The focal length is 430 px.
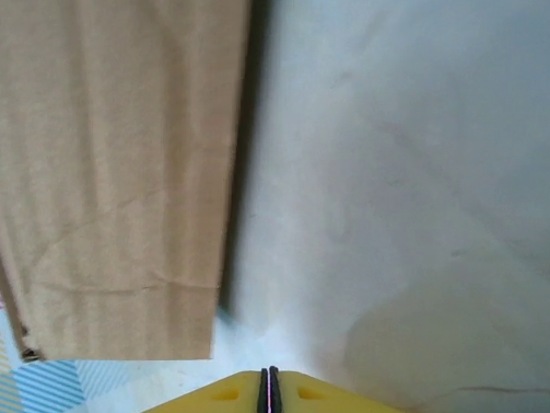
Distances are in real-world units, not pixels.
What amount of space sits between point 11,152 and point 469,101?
89 millimetres

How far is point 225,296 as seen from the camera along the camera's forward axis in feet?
0.418

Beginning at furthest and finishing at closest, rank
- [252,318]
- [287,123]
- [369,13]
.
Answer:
[252,318] > [287,123] > [369,13]

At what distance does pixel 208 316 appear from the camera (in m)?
0.118

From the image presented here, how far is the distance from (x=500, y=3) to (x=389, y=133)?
2.1cm

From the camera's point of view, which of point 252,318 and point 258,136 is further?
point 252,318

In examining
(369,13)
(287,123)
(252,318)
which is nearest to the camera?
(369,13)

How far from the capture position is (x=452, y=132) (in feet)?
0.190

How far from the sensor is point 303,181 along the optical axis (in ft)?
0.280

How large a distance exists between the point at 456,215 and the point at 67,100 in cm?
7.5

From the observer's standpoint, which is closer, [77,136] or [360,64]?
[360,64]

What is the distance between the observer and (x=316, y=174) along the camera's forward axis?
0.082 meters

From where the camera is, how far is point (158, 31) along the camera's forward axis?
0.258ft

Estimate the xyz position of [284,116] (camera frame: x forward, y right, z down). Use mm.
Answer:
(86, 2, -18)

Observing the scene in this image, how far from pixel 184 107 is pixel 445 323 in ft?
0.205

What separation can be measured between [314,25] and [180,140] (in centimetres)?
3.5

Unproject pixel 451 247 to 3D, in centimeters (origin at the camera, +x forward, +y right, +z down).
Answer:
(6.1, 2.5, 0.6)

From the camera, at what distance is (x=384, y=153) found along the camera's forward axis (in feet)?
0.222

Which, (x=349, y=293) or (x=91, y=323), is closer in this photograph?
(x=349, y=293)

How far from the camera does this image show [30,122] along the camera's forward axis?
0.287 feet

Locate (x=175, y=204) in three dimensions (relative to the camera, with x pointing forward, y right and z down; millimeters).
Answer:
(98, -23, 0)

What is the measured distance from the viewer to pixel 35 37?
8.0cm
